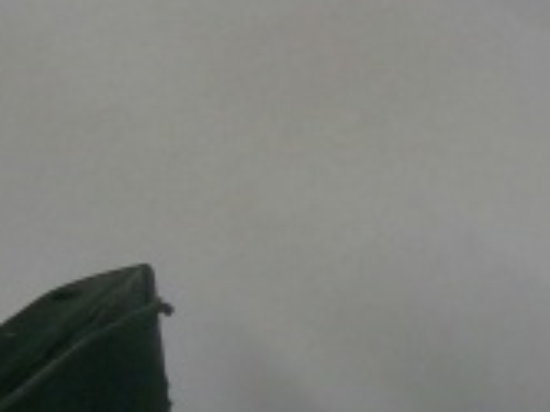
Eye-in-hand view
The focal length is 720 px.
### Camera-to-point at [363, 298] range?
It's about 17.1 cm away.

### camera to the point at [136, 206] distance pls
Roughly 20.2 cm.

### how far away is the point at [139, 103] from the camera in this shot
I'd say 23.1 cm.

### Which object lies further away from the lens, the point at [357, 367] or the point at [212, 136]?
I think the point at [212, 136].

